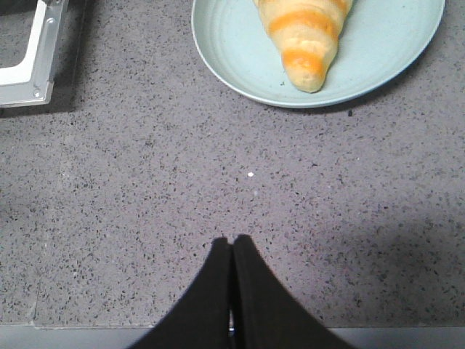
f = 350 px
> left/right + up/down from the gripper's centerline to the plate near (386, 34)
Report lengths in inches.
right by 4.9, up by 2.7
> left/right + up/down from the gripper's centerline to the bread near (304, 28)
Report lengths in inches.
right by 2.1, up by 2.9
> What forward distance along the gripper's pointing direction separates the fingertips from the bread near (304, 28) in inches? Digits only.
7.5
